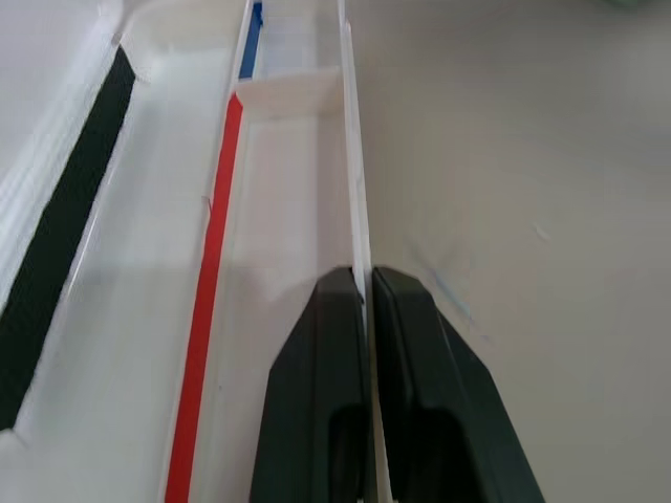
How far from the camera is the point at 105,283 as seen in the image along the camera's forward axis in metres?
0.12

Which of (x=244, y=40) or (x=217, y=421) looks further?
(x=244, y=40)

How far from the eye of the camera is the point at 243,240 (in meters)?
0.12

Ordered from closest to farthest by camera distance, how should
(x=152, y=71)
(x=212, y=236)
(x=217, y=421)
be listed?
(x=217, y=421) < (x=212, y=236) < (x=152, y=71)

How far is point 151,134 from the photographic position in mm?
152

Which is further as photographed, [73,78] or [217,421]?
[73,78]

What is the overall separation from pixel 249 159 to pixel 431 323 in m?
0.10

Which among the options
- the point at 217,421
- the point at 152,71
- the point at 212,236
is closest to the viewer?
the point at 217,421

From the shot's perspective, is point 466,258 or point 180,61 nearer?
point 466,258

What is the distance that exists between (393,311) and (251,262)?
0.190 ft

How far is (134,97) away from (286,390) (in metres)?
0.15

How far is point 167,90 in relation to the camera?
6.51 inches

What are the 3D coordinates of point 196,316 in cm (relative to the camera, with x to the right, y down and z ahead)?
(-3.6, 1.7, 10.8)

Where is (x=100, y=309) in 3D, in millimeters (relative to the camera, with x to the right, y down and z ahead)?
(-67, 16, 117)

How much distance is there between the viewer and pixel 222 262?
0.388 ft

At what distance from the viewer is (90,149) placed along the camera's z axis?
13.8cm

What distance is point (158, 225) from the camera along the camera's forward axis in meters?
0.13

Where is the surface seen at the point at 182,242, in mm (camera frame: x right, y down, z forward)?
(-46, -3, 126)

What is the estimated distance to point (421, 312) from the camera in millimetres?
72

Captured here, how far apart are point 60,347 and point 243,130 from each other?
9.0 cm

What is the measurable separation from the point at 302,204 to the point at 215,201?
2.7 centimetres

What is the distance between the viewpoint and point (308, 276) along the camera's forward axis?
11.2 centimetres

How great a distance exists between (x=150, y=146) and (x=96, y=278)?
53 millimetres
